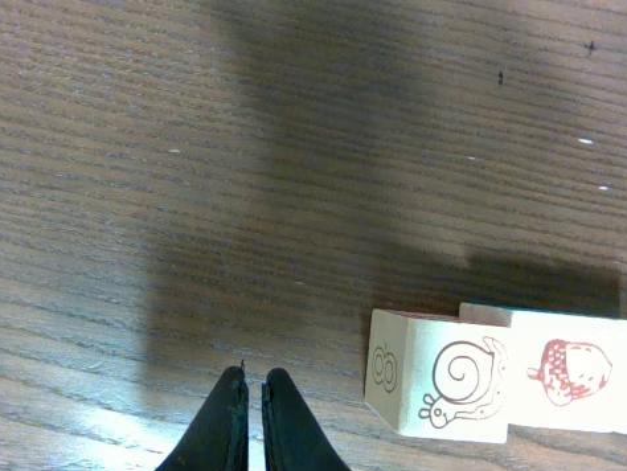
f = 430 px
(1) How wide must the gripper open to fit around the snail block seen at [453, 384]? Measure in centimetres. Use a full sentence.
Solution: The snail block seen at [453, 384] has a width of 3.8 centimetres.
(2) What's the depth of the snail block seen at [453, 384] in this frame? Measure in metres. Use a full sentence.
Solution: The snail block seen at [453, 384] sits 0.111 metres from the camera.
